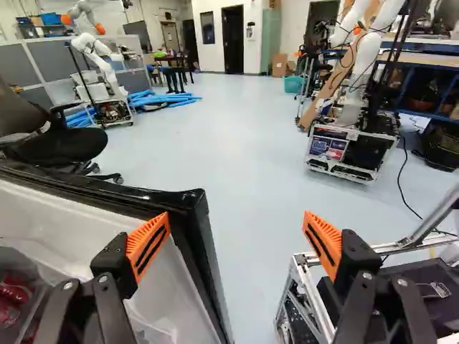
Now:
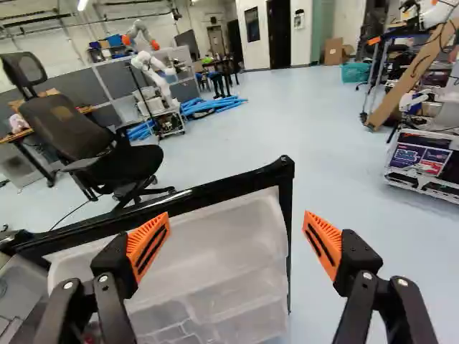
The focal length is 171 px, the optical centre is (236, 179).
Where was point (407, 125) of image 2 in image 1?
[319, 122]
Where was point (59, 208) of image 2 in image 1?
out of view
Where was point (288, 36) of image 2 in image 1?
[241, 45]
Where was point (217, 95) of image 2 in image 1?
[170, 91]
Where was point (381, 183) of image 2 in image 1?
[305, 168]
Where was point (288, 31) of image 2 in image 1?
[241, 41]
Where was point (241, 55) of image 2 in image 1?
[196, 55]
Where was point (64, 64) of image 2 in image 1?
out of view
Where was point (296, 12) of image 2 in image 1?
[248, 24]
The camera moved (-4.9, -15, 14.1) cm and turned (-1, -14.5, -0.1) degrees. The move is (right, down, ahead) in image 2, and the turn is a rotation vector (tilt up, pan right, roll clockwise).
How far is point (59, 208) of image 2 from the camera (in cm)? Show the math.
Match in image 1: out of view, so can't triangulate
Estimated depth ≈ 178.9 cm
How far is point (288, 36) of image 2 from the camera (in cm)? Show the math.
Match in image 1: (241, 45)
Lens distortion: small
Corrected for the turn = (241, 45) rotated by (1, 14.5, 0.1) degrees = (286, 34)
Shift in x = 286 - 288 = -2 px, too small to triangulate
Estimated depth ≈ 586.5 cm
